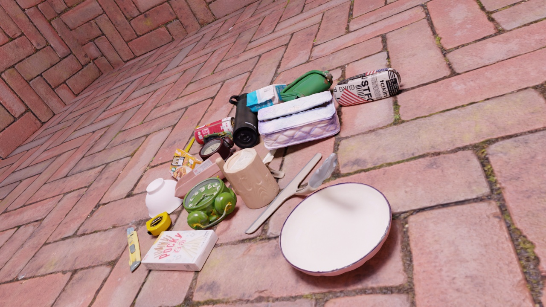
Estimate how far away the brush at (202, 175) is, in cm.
96.4
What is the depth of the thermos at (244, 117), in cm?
113.6
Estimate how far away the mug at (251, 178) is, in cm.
84.5
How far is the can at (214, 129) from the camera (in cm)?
118.3
